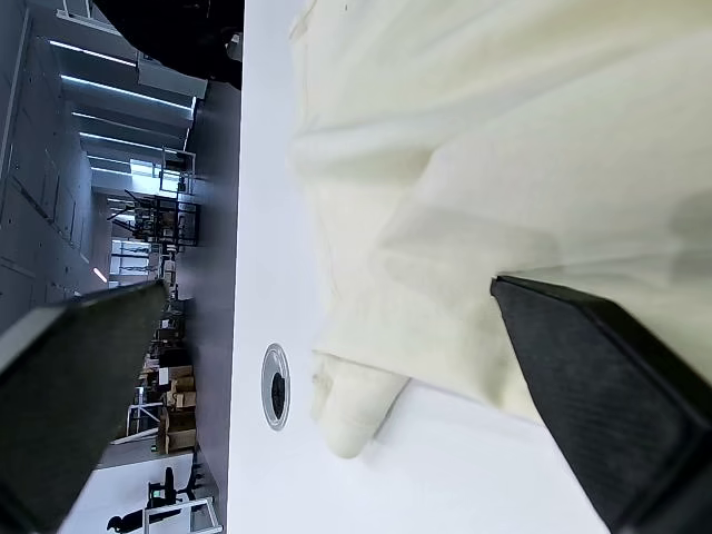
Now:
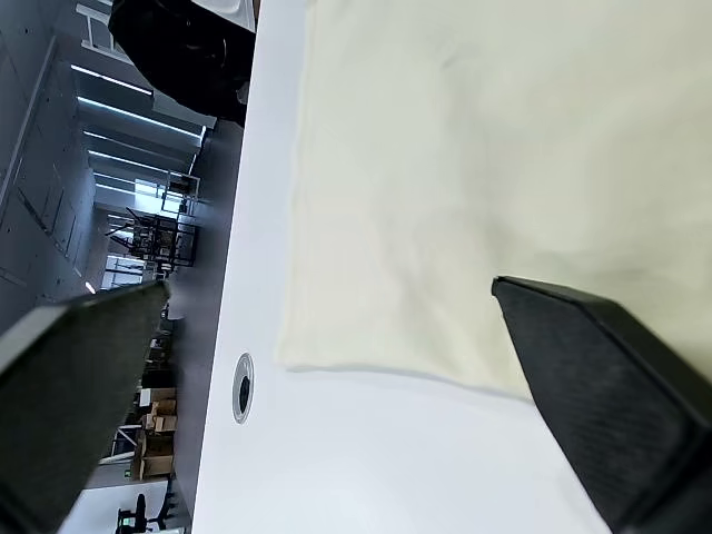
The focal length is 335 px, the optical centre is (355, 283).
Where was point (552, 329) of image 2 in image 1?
on the gripper
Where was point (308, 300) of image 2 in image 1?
[344, 265]
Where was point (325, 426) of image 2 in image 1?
[389, 432]
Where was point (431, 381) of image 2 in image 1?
hidden
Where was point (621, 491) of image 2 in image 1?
on the gripper
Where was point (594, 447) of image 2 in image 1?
on the gripper
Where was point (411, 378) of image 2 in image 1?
hidden
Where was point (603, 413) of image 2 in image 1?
on the gripper
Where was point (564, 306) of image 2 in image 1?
on the gripper
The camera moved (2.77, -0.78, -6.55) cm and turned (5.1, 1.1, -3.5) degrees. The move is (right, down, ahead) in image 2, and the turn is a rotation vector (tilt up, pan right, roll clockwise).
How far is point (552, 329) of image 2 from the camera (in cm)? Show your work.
In image 1: it moves with the camera, so can't triangulate
Depth by eye ≈ 7.1 cm
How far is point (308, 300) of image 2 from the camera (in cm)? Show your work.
In image 1: (344, 265)
Lens distortion: small
Corrected for the turn = (344, 265) rotated by (-5.1, -1.1, 3.5) degrees = (338, 294)
Shift in x = 338 − 308 = 30 px
Pixels from centre = 338 − 355 = -17 px
Depth = (focal length × move right − pixels from centre × move ahead) / shift = (335 × 2.77 − (-17) × (-6.55)) / 30 = (927.95 − 111.35) / 30 = 816.6 / 30 = 27.2 cm
